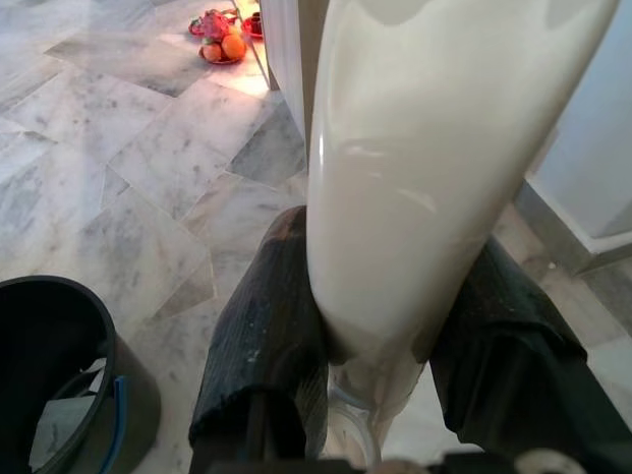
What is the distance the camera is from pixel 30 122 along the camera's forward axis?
47.32 inches

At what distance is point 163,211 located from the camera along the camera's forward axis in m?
0.993

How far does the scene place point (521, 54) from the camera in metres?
0.071

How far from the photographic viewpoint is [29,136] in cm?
116.6

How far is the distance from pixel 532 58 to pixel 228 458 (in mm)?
94

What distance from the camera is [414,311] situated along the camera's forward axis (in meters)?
0.065

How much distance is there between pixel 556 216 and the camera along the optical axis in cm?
87.1

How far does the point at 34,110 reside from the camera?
1236 millimetres

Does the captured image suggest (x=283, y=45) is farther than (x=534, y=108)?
Yes

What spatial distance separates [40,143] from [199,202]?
540mm

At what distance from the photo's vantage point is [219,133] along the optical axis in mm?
1150

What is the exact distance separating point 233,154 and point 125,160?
0.291 m

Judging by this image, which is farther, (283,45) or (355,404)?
(283,45)

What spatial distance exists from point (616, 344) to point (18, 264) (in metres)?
1.261

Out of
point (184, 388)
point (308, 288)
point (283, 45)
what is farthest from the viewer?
point (283, 45)

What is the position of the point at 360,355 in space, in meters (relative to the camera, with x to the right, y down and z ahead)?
(0.008, 0.020, 0.069)

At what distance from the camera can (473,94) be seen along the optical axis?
2.98 inches

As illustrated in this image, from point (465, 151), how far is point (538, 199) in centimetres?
94.8

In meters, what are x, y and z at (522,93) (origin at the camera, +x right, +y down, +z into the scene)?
(0.038, -0.027, 0.074)

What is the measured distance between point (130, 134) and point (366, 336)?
1255 millimetres

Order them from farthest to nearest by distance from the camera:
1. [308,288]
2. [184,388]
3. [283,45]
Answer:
[283,45] > [184,388] > [308,288]

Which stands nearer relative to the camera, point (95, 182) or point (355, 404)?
point (355, 404)

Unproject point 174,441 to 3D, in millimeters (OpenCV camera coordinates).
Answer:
(-245, 356, 715)
